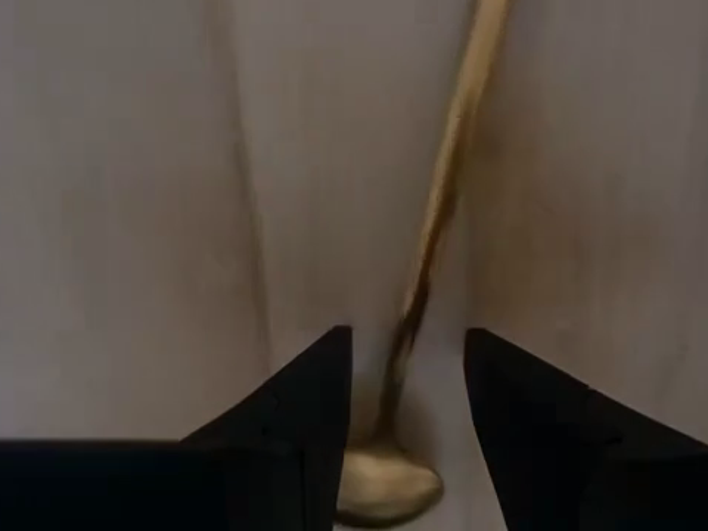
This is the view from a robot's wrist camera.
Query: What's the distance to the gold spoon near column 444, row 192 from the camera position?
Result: 10.5 centimetres
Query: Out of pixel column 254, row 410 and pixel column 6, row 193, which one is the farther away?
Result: pixel column 6, row 193
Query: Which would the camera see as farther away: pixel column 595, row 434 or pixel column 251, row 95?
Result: pixel column 251, row 95
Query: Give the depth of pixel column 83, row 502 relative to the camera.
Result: 3.5 centimetres
